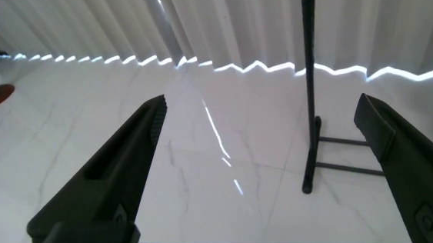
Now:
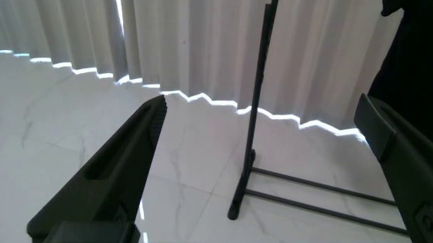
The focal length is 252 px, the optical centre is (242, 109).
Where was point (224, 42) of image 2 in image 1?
[268, 5]
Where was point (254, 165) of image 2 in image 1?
[322, 134]
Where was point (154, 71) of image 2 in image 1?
[204, 49]
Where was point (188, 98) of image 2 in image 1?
[243, 69]
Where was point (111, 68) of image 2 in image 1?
[167, 53]
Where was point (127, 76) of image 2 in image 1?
[183, 57]
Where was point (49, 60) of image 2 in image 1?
[118, 57]
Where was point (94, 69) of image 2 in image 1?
[155, 57]
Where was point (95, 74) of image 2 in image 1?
[157, 62]
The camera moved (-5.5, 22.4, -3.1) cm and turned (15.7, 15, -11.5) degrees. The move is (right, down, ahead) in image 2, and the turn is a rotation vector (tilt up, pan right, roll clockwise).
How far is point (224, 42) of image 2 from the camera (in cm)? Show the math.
Same point in image 1: (268, 5)
Lens distortion: small
Without the rotation = (268, 5) rotated by (-15.7, -15, 11.5) degrees = (214, 79)
Disparity in y = 79 − 42 = 37 px
Pixels from centre = 79 − 109 = -30 px
Depth = (focal length × move down − pixels from centre × move ahead) / disparity = (252 × 22.4 − (-30) × (-3.1)) / 37 = (5644.8 − 93) / 37 = 5551.8 / 37 = 150.0 cm
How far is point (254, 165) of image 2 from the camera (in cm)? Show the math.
Same point in image 1: (322, 134)
Lens distortion: small
Without the rotation = (322, 134) rotated by (-15.7, -15, 11.5) degrees = (243, 214)
Disparity in y = 214 − 165 = 49 px
Pixels from centre = 214 − 109 = 105 px
Depth = (focal length × move down − pixels from centre × move ahead) / disparity = (252 × 22.4 − 105 × (-3.1)) / 49 = (5644.8 − (-325.5)) / 49 = 5970.3 / 49 = 121.8 cm
